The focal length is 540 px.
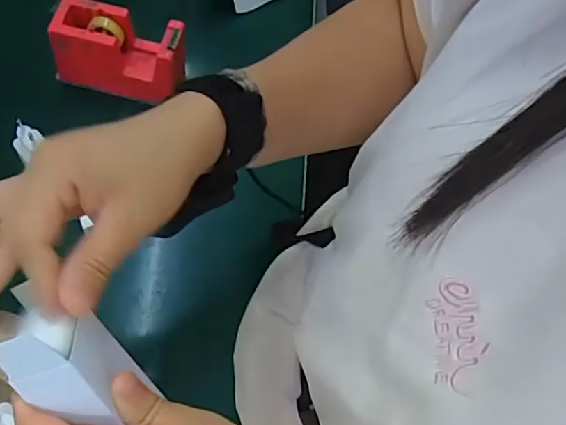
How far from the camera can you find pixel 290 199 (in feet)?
1.72

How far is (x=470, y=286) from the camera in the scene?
0.20 meters

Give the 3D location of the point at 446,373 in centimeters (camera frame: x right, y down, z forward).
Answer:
(5.4, 5.6, 19.7)

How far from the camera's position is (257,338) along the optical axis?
1.217 feet

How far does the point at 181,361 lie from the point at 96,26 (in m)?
0.37

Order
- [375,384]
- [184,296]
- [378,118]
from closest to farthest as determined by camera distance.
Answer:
1. [375,384]
2. [378,118]
3. [184,296]

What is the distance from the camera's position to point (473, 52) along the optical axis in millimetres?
214

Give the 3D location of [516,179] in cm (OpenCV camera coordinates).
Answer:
(7.2, -1.0, 19.3)

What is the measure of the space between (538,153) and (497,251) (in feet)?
0.11

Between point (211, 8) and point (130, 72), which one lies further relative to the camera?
point (211, 8)

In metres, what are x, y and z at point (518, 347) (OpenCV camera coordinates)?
(0.069, 0.042, 0.181)

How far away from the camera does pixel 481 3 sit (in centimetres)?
22.8

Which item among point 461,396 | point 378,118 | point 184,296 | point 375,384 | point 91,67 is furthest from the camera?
point 184,296

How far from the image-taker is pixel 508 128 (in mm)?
197

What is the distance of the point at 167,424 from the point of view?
22.8 cm

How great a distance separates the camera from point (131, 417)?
22.6cm

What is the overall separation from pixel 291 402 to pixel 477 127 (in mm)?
203

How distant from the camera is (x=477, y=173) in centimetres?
20.1

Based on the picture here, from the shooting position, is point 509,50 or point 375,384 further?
point 375,384

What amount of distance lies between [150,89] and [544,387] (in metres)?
0.46

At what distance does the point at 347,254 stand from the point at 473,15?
10.5cm

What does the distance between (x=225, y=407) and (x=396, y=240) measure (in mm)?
435
